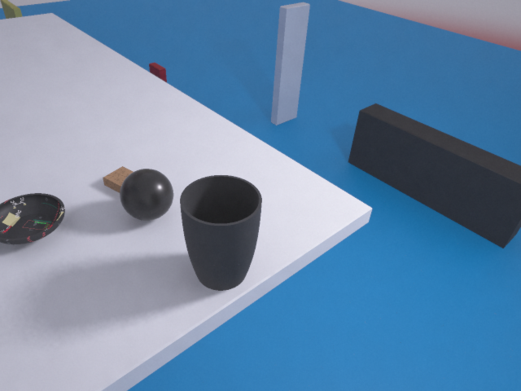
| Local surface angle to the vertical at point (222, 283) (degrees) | 13 |
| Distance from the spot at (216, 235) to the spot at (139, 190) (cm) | 15.6 |
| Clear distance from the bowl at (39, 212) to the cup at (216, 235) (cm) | 16.8 |
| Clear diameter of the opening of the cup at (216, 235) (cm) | 7.6 |
